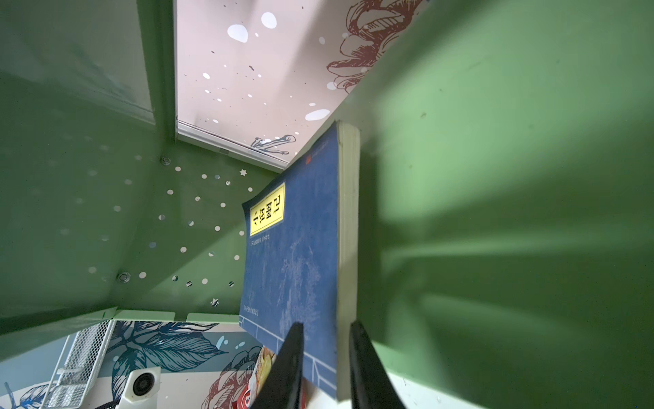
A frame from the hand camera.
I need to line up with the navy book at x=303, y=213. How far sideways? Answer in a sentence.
Compared with the fingertips, the navy book at x=303, y=213 sits off to the side by 0.5 in to the left.

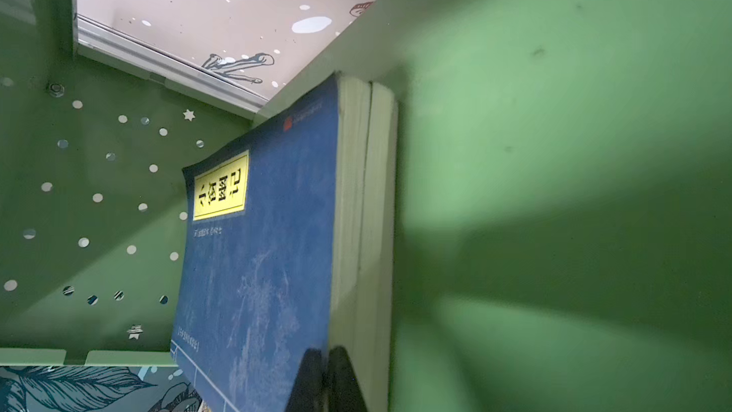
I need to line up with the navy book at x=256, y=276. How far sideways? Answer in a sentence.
Compared with the fingertips, the navy book at x=256, y=276 sits off to the side by 1.1 in to the left.

